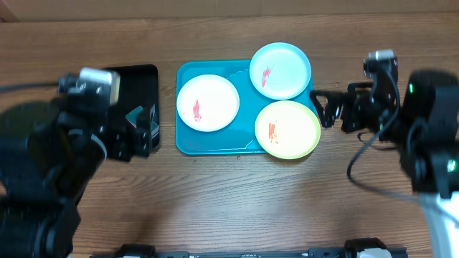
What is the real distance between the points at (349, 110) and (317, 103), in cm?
7.2
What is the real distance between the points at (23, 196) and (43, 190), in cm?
2.7
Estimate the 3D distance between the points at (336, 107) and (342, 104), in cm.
1.4
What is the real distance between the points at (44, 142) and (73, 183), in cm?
6.9
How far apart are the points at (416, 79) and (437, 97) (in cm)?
3.8
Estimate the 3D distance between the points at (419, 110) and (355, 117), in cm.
10.5
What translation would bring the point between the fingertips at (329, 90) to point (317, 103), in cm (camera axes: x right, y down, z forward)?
-3.3, 2.7, -3.7
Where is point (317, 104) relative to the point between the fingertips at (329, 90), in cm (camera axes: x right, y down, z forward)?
-3.3, 2.9, -3.8
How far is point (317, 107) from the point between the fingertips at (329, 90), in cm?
6.4
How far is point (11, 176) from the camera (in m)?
0.320
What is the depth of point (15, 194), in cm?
33.6
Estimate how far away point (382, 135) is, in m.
0.514
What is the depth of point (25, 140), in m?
0.297
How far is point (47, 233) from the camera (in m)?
0.310
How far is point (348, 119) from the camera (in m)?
0.530
